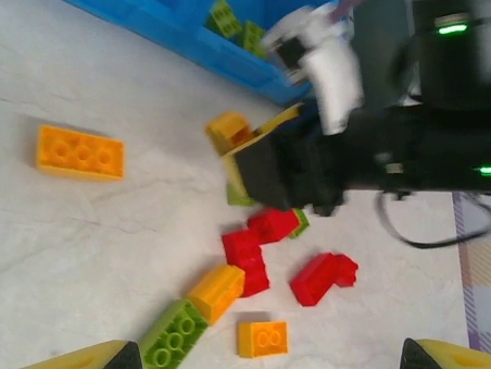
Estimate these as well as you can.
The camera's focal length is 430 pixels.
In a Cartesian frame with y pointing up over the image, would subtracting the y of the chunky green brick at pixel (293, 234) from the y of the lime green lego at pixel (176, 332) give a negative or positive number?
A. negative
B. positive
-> A.
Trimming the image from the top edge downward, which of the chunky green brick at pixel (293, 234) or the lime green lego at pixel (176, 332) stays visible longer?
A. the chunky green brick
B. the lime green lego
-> B.
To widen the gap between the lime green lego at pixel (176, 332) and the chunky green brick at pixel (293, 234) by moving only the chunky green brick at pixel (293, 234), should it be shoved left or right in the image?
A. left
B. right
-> B.
